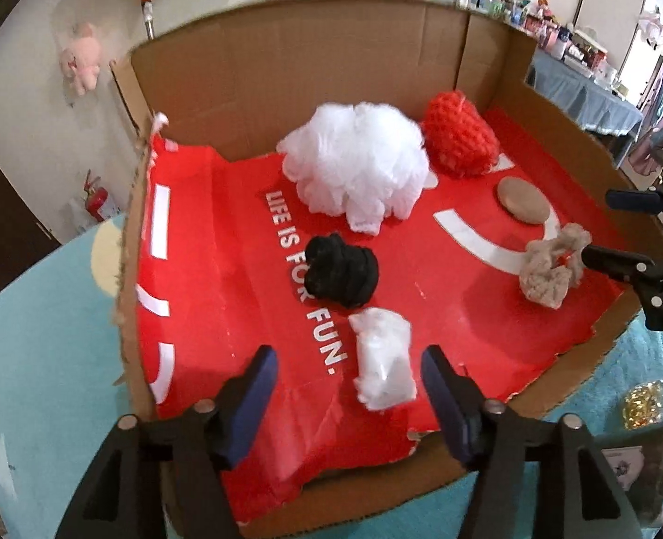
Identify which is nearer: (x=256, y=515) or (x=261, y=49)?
(x=256, y=515)

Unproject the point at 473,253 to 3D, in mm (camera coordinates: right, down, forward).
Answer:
(98, -12, 181)

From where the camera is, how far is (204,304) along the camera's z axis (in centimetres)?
14.4

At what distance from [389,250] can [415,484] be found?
0.14 metres

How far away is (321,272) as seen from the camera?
14.7 cm

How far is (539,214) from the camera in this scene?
0.648ft

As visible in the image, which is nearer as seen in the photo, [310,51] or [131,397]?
[131,397]

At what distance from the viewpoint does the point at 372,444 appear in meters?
0.12

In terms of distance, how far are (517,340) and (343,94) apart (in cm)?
23.4

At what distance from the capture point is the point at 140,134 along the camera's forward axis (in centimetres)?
15.0

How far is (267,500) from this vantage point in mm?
96

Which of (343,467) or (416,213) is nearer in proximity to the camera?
(343,467)

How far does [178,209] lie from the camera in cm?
16.8

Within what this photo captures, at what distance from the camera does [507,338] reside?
0.15 metres

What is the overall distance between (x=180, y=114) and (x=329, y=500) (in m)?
0.26

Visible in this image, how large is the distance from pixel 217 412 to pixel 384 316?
8.8 centimetres

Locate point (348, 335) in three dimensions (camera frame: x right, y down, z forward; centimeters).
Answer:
(0.9, 3.7, 15.7)

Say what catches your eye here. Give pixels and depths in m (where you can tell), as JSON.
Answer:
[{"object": "cardboard box", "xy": [301, 75], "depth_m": 0.190}, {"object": "small white fluffy roll", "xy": [384, 362], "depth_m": 0.127}, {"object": "red net ball", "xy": [460, 140]}, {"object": "black scrunchie", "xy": [341, 270], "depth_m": 0.146}, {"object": "white mesh pouf", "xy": [358, 169]}]
